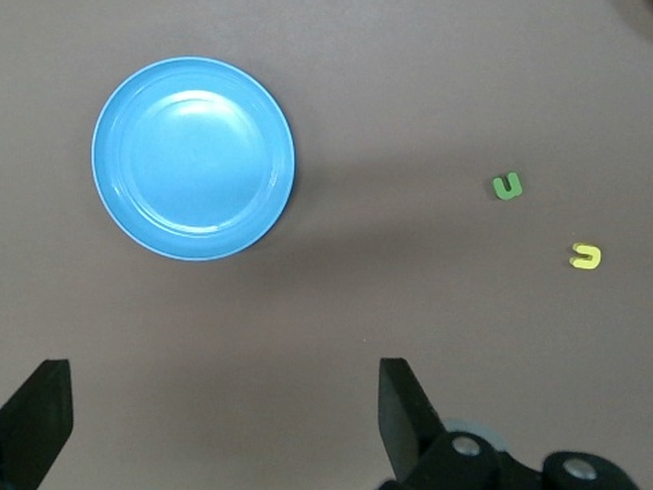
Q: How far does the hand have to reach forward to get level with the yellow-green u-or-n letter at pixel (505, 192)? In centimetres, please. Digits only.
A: 34.1
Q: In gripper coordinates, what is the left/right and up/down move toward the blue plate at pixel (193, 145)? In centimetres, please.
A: 5.6 to the left, then 5.7 up
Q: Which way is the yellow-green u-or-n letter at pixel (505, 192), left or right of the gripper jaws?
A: right
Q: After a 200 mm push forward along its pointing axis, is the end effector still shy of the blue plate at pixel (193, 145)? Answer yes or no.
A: Yes.
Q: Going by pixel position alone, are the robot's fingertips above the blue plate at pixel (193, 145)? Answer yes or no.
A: No.
